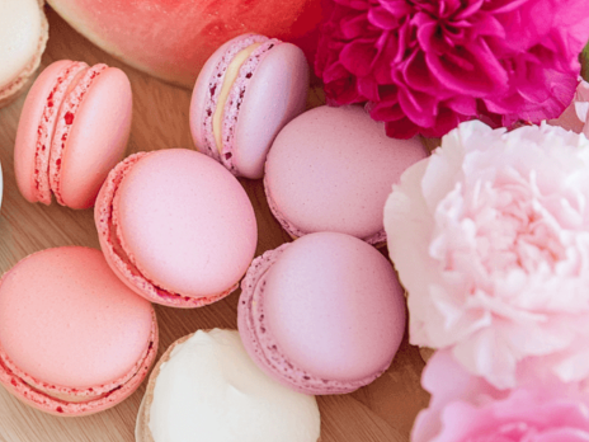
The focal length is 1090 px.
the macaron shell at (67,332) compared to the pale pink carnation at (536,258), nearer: The pale pink carnation.
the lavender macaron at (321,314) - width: 2 inches.
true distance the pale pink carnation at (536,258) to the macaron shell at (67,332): 5 inches.
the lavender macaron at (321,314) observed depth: 11 inches.
